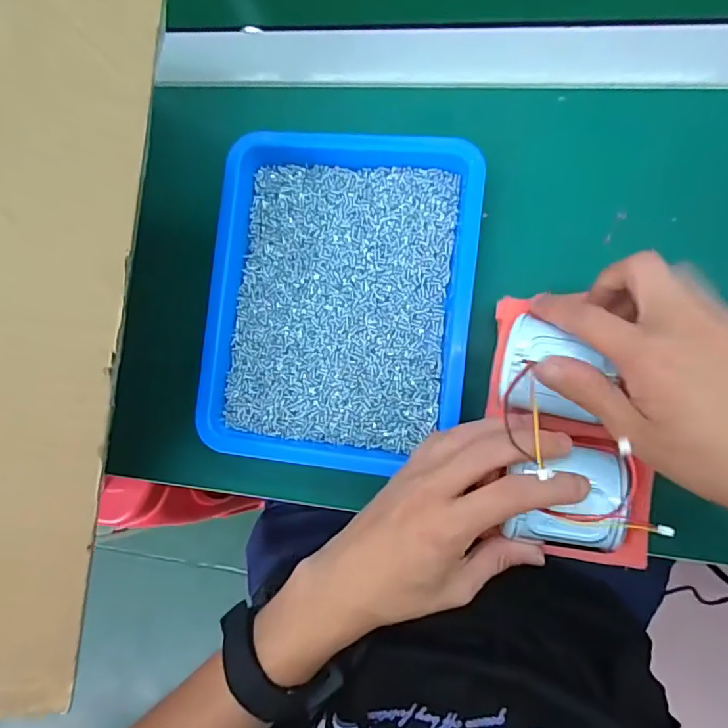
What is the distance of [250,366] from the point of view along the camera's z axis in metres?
0.363

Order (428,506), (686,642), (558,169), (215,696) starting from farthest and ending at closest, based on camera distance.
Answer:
(686,642) > (558,169) > (215,696) > (428,506)

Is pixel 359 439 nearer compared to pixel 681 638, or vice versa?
pixel 359 439

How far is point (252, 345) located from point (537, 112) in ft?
0.826

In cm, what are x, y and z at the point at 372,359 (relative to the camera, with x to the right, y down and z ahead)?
(0.6, -0.3, 35.0)

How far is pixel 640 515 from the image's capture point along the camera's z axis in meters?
0.288

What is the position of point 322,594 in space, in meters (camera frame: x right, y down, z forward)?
(-0.022, 0.123, 0.278)

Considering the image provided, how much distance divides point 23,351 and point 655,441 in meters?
0.296

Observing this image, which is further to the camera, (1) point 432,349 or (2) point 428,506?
(1) point 432,349

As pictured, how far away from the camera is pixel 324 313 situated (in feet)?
1.174

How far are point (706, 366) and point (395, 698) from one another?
0.883ft

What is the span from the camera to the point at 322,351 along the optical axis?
35.6cm

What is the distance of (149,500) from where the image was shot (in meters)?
0.665

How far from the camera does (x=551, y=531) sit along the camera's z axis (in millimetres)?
265

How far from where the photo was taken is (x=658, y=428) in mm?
230

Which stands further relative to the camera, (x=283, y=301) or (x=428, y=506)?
(x=283, y=301)

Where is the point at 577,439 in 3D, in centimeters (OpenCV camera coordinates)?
(10.8, 3.9, 26.5)

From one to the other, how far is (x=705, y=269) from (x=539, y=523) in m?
0.195

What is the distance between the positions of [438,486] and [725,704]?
1.949ft

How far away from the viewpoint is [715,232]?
323mm

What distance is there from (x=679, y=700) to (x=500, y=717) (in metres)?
0.493

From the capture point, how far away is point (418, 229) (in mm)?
351

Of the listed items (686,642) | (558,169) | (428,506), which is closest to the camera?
(428,506)
